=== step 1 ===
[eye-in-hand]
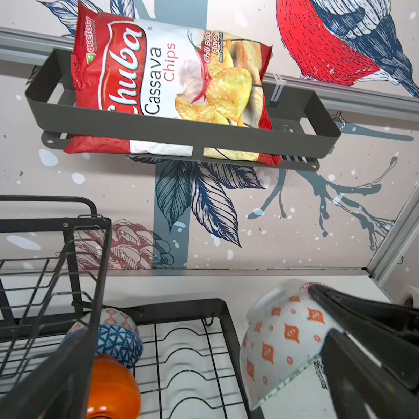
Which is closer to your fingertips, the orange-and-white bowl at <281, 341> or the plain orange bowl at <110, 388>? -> the orange-and-white bowl
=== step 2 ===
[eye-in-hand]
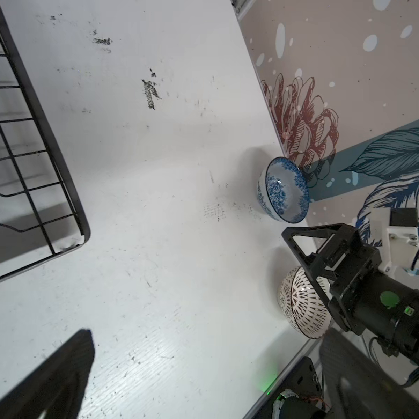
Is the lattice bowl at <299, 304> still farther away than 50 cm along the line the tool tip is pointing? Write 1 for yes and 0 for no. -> 0
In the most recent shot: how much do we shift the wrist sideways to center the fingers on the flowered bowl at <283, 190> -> right by 16 cm
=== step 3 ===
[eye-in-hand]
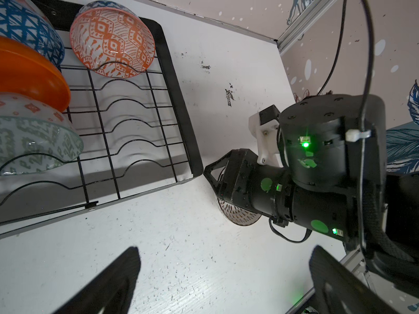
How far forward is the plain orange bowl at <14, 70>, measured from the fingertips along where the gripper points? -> ~16 cm
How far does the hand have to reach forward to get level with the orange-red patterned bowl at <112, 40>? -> ~30 cm
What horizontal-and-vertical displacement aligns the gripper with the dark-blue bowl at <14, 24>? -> left by 24 cm / up by 12 cm
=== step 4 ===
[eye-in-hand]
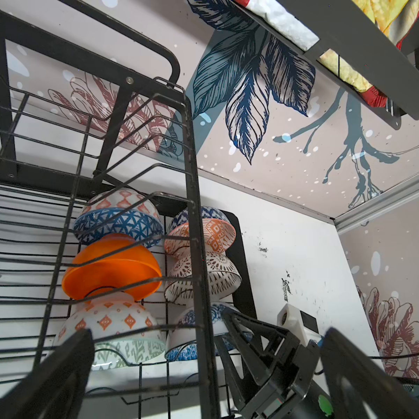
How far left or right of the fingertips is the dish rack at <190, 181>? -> left by 1 cm
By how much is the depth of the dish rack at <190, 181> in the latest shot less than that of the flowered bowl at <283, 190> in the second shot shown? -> 30 cm
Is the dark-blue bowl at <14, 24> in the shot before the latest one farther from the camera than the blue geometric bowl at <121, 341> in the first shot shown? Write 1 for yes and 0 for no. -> 0
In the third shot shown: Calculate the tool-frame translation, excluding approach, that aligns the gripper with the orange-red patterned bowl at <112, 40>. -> left by 19 cm / up by 11 cm
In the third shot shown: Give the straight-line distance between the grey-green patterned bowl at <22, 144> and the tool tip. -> ~24 cm
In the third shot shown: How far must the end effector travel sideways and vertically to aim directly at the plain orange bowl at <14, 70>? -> left by 23 cm / up by 8 cm
